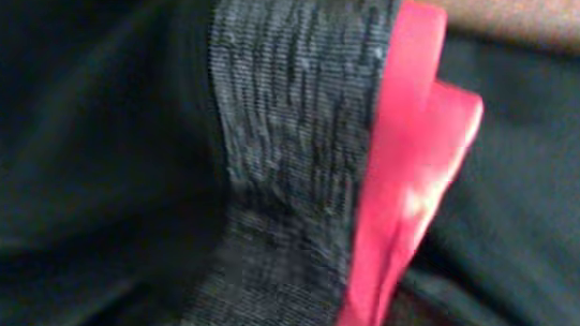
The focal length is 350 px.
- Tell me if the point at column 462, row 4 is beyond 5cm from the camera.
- Yes
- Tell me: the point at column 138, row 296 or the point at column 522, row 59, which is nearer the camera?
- The point at column 138, row 296
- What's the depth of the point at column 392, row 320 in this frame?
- 8.5cm
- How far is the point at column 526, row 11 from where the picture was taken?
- 9.6cm
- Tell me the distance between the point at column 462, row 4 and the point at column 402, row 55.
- 4.1cm
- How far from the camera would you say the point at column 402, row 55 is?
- 7.4cm
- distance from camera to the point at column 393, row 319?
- 8.5cm
